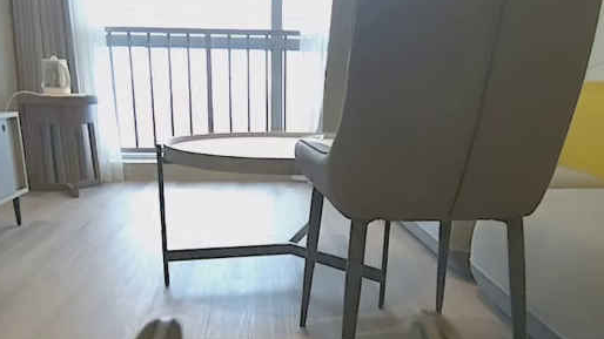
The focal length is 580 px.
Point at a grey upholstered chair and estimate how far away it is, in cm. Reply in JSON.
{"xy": [468, 31], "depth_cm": 90.2}
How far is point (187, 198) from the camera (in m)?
3.163
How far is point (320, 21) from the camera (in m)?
3.806
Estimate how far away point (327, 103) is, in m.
3.647
